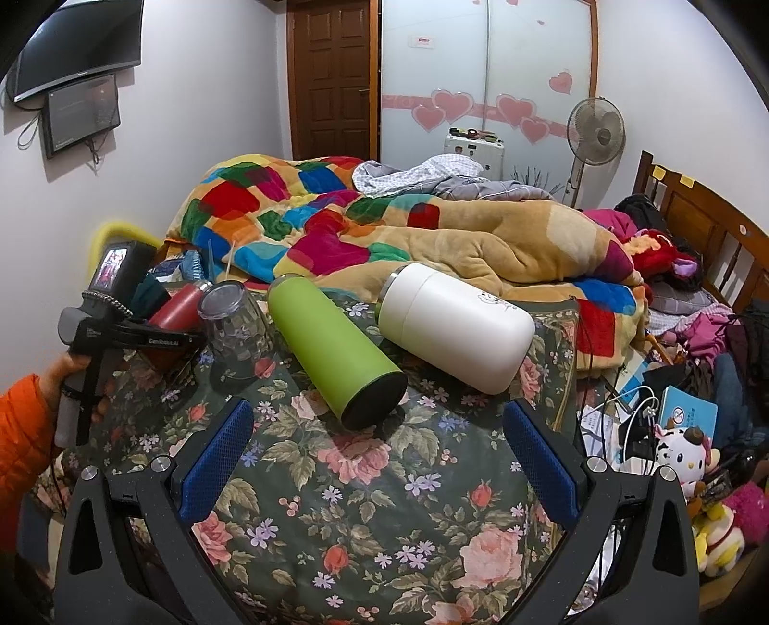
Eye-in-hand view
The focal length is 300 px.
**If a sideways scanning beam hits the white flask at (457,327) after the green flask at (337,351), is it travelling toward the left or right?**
right

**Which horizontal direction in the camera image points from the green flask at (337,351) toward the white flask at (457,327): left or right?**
right

